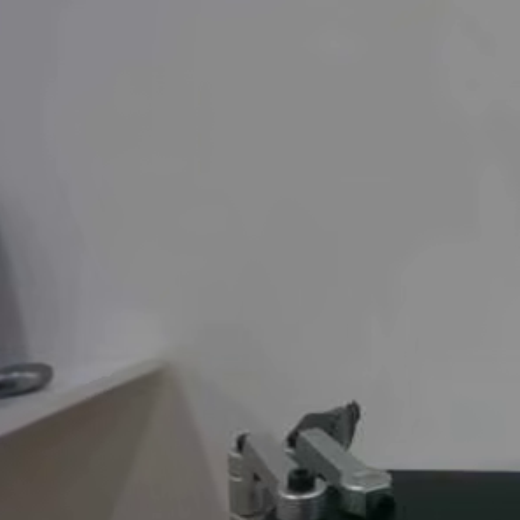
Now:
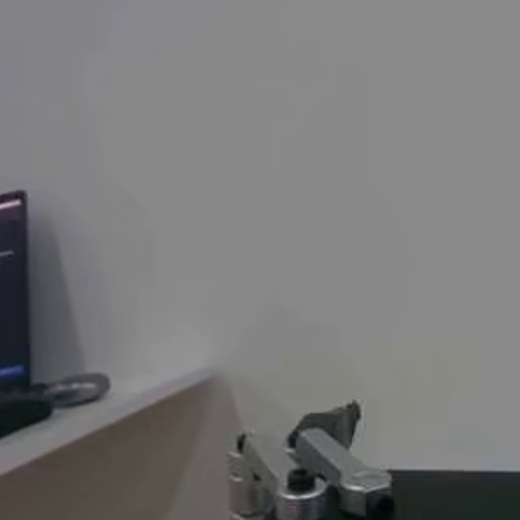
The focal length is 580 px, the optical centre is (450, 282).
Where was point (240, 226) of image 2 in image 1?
[193, 216]
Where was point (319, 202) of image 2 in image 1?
[273, 194]
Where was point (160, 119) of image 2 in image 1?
[110, 105]
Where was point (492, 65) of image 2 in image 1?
[449, 64]
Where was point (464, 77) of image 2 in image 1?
[421, 75]
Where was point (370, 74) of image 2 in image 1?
[327, 68]
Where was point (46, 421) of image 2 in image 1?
out of view
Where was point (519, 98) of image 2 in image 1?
[474, 98]
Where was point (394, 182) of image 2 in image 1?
[349, 177]
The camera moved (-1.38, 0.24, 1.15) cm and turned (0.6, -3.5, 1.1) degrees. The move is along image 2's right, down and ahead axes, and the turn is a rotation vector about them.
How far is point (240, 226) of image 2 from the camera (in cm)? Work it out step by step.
In image 1: (193, 216)
Lens distortion: small
Corrected for the turn = (193, 216) rotated by (-0.6, 3.5, -1.1) degrees = (233, 228)
Shift in x = 233 - 240 = -7 px, too small to triangulate
Depth by eye ≈ 70.6 cm
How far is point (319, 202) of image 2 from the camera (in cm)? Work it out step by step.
In image 1: (273, 194)
Lens distortion: small
Corrected for the turn = (273, 194) rotated by (-0.6, 3.5, -1.1) degrees = (310, 205)
Shift in x = 310 - 319 = -9 px, too small to triangulate
Depth by eye ≈ 68.9 cm
